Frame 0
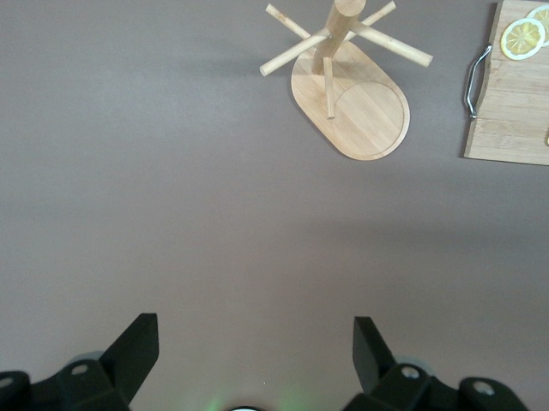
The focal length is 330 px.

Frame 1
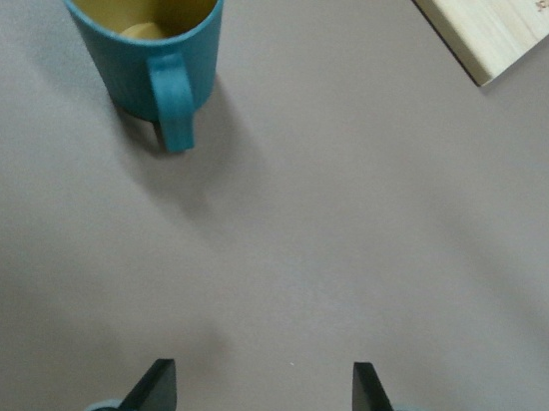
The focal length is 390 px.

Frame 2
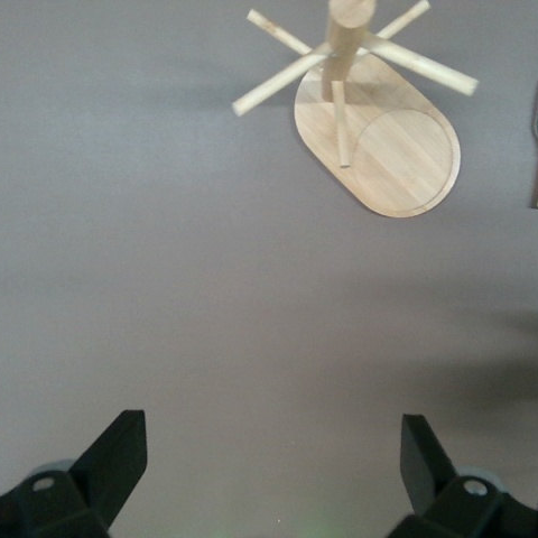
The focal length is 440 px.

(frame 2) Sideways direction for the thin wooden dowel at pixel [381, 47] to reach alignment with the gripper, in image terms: left.
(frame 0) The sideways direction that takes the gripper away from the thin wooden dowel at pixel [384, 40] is left.
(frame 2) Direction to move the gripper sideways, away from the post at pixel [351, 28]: left.
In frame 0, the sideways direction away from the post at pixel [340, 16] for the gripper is left.
